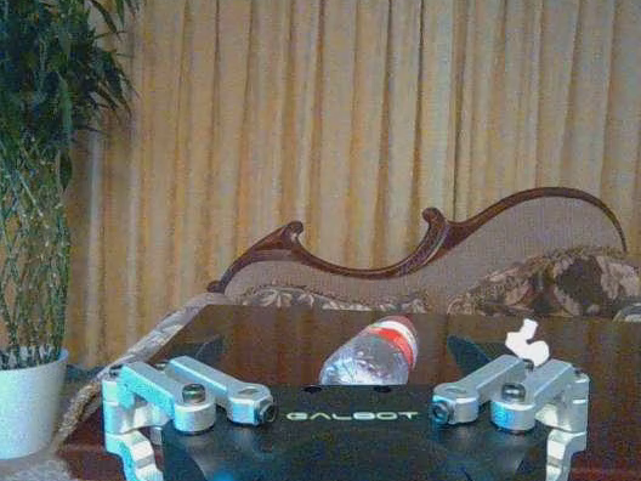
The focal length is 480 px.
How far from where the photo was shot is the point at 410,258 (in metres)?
1.954

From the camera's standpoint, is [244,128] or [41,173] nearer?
[41,173]

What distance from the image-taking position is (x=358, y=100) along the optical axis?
7.930 ft

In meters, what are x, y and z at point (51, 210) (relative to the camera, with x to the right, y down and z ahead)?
(-1.038, -0.116, 1.814)

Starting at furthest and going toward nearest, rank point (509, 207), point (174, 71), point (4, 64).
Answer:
point (174, 71), point (509, 207), point (4, 64)

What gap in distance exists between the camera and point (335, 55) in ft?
7.870

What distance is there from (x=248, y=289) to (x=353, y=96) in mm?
1218

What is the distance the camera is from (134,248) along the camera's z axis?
95.77 inches

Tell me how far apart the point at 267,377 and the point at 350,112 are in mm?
2103

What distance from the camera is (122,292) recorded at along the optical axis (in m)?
2.468

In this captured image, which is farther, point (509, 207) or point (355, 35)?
point (355, 35)

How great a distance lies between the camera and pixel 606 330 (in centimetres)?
70.5

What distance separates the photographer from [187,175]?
2.450m

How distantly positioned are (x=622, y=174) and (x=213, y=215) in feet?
7.037

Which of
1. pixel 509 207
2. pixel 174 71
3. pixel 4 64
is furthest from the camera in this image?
pixel 174 71

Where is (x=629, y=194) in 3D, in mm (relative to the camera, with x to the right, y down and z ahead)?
(1619, -240, 2505)

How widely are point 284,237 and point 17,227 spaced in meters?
1.004

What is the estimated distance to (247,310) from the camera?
2.470ft

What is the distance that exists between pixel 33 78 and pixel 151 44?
843mm

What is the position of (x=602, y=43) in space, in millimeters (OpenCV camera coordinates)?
(1454, -1018, 2446)

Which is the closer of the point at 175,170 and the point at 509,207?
the point at 509,207

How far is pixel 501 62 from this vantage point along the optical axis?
2450mm

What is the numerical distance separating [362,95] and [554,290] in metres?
1.320
